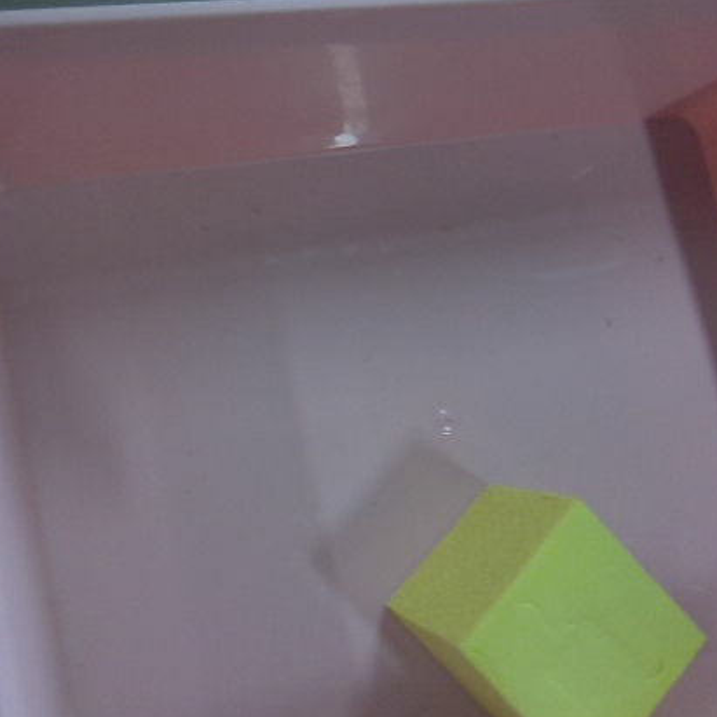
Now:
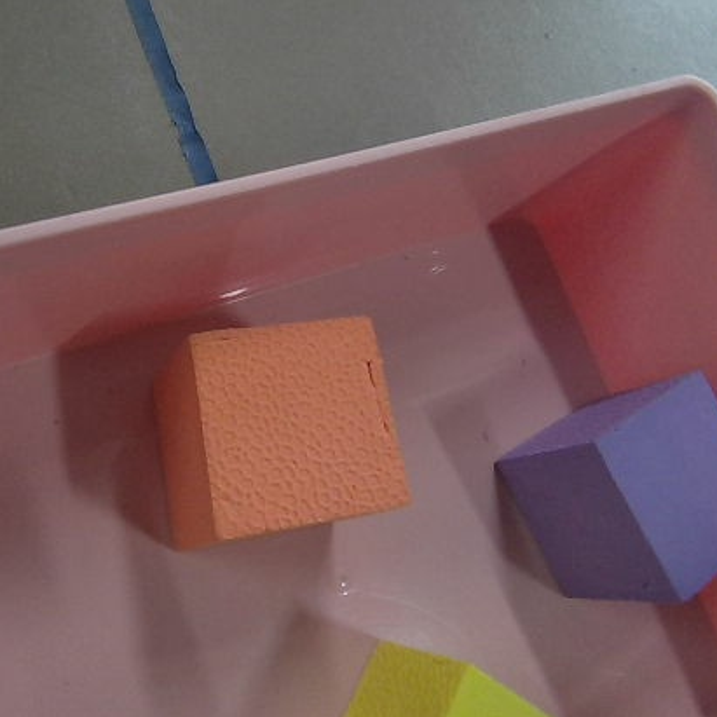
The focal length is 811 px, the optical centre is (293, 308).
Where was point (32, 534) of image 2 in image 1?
[174, 326]
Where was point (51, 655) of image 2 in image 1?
[178, 431]
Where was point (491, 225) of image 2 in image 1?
[648, 121]
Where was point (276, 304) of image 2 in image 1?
[421, 162]
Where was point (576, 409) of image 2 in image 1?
[706, 314]
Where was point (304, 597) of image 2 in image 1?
[408, 432]
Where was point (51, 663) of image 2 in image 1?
[177, 438]
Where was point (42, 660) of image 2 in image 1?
[170, 434]
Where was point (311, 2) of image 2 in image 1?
out of view
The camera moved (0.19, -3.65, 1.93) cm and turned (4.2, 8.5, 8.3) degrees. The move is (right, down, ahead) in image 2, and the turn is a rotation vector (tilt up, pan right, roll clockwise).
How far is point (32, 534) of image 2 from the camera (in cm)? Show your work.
Match in image 1: (174, 326)
Lens distortion: small
With the camera's turn undone = (174, 326) rotated by (-4.2, -8.5, -8.3) degrees = (55, 414)
Shift in y = 414 − 534 = -120 px
Pixels from centre = 414 − 308 = 106 px
Depth = (focal length × move down − pixels from centre × move ahead) ÷ shift = (811 × (-3.65) − 106 × 1.93) ÷ (-120) = (-2960.15 − 204.58) ÷ (-120) = -3164.73 ÷ (-120) = 26.4 cm
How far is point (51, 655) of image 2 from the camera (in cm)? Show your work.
Match in image 1: (178, 431)
Lens distortion: small
With the camera's turn undone = (178, 431) rotated by (-4.2, -8.5, -8.3) degrees = (74, 523)
Shift in y = 523 − 655 = -132 px
Pixels from centre = 523 − 308 = 215 px
Depth = (focal length × move down − pixels from centre × move ahead) ÷ shift = (811 × (-3.65) − 215 × 1.93) ÷ (-132) = (-2960.15 − 414.95) ÷ (-132) = -3375.1 ÷ (-132) = 25.6 cm
